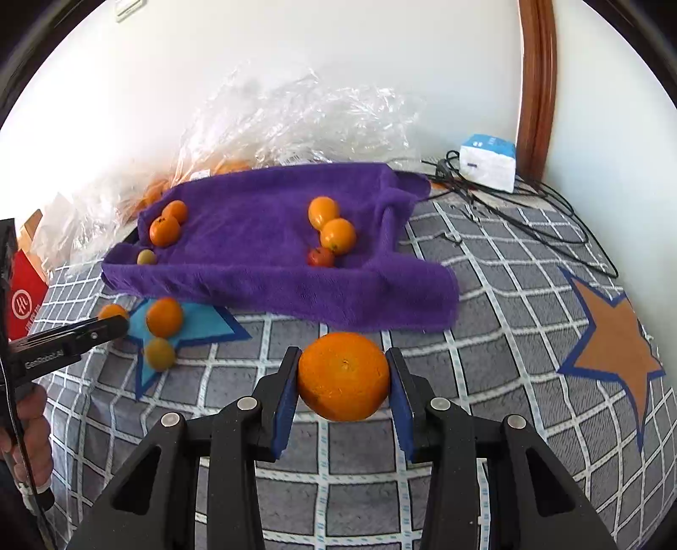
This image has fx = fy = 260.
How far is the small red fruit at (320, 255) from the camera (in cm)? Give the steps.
Actual size: about 2.1 cm
Edges: (308, 255), (334, 257)
Apparent size = sqrt((334 - 308)^2 + (257 - 255)^2) = 26 px
Depth = focal length * actual size / apparent size = 260 * 2.1 / 26 = 21.0 cm
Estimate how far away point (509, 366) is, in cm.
13.6
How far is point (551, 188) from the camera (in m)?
0.376
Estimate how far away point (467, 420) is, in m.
0.066
